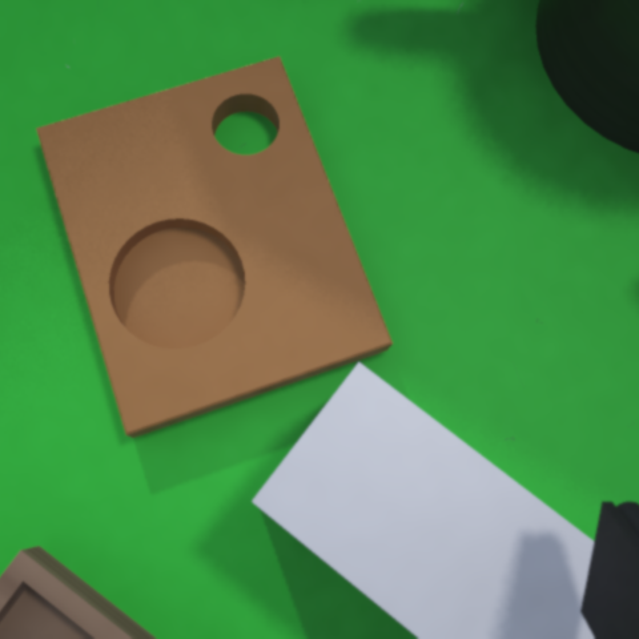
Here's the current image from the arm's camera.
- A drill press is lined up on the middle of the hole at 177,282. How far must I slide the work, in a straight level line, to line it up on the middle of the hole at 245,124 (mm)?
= 45
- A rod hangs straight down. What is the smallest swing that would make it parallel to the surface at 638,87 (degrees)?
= 0
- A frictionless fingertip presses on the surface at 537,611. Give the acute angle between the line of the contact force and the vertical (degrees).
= 0
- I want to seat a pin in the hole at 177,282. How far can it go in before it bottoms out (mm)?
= 6
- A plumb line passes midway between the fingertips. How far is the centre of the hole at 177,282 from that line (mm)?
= 63
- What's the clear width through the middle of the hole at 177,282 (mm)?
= 33
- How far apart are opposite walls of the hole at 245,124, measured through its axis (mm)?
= 17
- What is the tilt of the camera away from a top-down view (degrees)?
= 14
